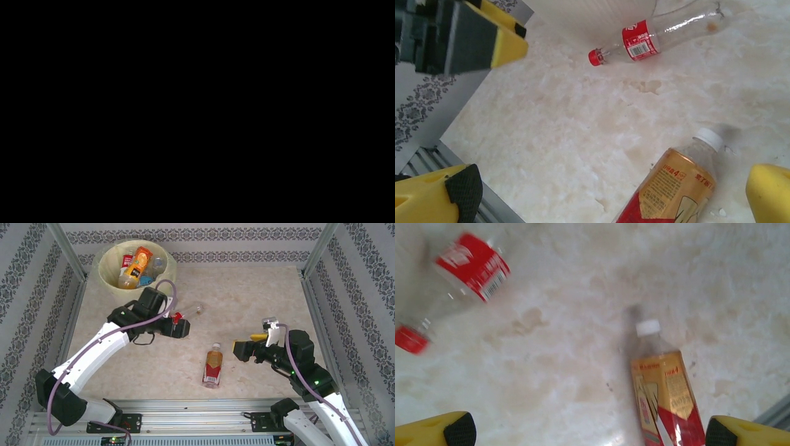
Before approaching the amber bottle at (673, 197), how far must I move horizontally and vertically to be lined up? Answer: Jog 6.3 centimeters to the right and 16.0 centimeters down.
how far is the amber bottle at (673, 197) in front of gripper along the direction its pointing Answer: 12.5 centimeters.
